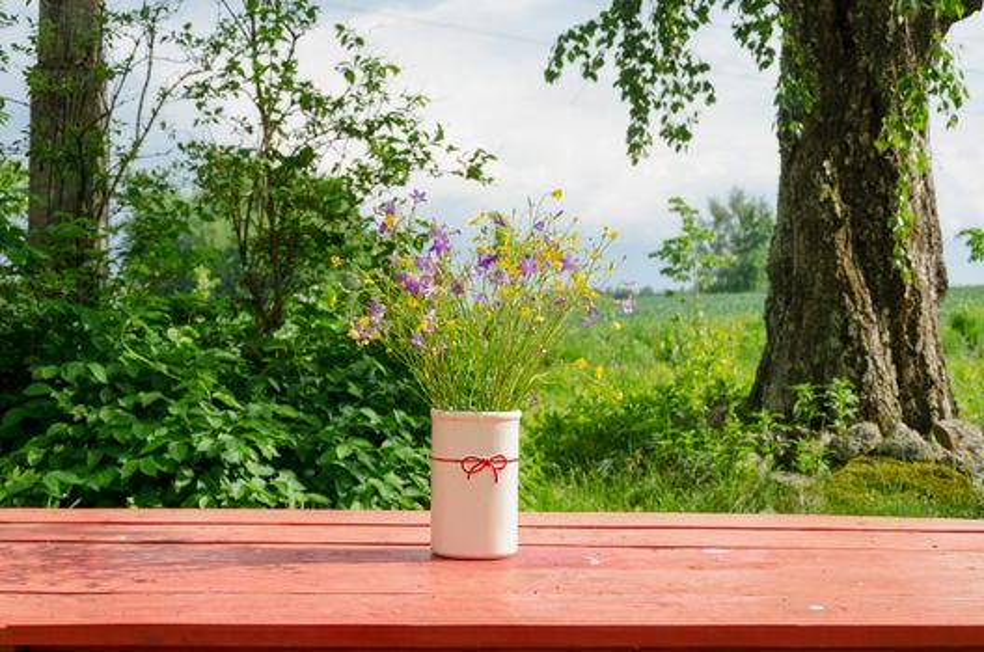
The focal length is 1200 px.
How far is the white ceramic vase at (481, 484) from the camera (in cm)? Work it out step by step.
Edge pixels: (476, 412), (473, 559)
Real span ≈ 30.0 cm
Apparent span = √((476 − 473)² + (559 − 412)²) = 147 px
Depth = focal length × real span ÷ apparent span = 1200 × 30.0 ÷ 147 = 244.9 cm
